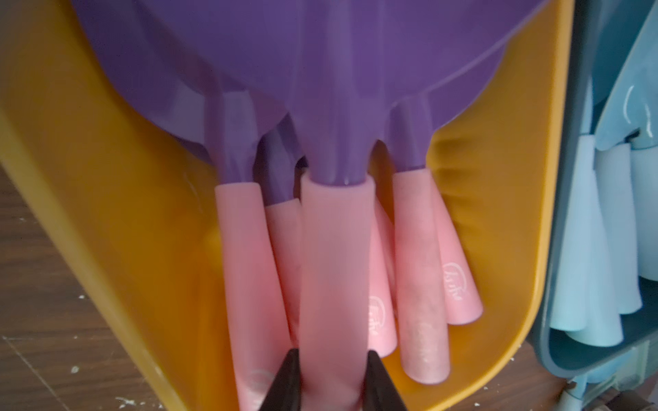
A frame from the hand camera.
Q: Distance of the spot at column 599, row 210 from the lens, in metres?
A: Maybe 0.144 metres.
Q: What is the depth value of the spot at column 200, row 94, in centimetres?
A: The spot at column 200, row 94 sits about 8.2 centimetres away.
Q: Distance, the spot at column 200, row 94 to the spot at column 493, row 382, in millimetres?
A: I'd say 343 millimetres.
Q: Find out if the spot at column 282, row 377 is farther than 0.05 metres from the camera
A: yes
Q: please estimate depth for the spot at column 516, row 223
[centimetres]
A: About 11.2 centimetres from the camera.
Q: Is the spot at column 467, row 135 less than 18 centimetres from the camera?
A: yes
